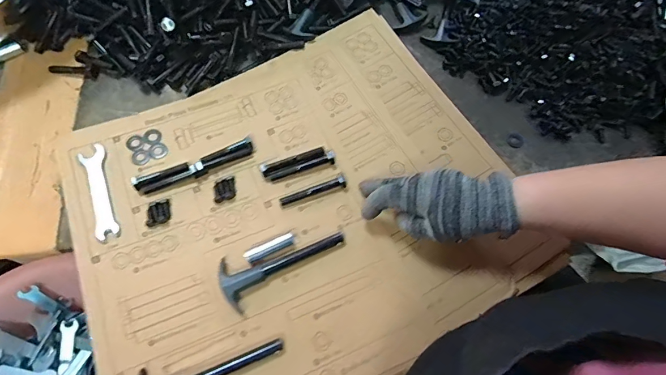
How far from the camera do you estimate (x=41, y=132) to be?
0.486 m

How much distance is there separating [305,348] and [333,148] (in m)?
0.218

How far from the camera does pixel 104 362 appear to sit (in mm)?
358

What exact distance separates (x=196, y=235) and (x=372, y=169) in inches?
8.04

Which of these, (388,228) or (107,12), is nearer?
(388,228)

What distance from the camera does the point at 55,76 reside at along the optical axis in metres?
0.515

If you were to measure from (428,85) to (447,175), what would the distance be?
17.1cm

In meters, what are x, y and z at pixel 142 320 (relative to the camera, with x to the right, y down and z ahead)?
(-0.181, 0.127, 0.378)

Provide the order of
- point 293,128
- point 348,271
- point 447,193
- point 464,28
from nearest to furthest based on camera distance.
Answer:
point 447,193
point 348,271
point 293,128
point 464,28

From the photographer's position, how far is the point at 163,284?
393mm

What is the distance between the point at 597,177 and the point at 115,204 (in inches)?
18.25

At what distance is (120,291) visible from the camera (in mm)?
387

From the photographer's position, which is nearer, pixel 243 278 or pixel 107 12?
pixel 243 278

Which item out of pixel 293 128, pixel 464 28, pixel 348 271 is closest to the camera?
pixel 348 271

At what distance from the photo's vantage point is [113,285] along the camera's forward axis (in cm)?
38.9

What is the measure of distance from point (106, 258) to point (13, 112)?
0.257 meters

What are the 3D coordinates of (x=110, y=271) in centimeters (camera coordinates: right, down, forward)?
(-22.1, 8.4, 39.4)

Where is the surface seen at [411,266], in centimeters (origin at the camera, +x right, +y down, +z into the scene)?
(8.2, 8.2, 41.2)

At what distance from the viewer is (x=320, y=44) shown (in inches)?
20.52

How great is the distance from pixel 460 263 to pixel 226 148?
0.282 metres

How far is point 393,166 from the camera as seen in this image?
0.455 meters

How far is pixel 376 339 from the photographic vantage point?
383mm

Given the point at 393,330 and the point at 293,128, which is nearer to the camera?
the point at 393,330
